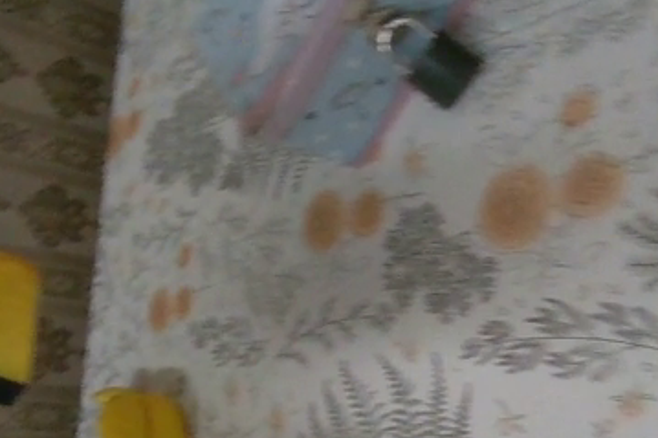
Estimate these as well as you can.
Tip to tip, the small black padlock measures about 6 centimetres.
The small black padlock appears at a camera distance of 36 centimetres.
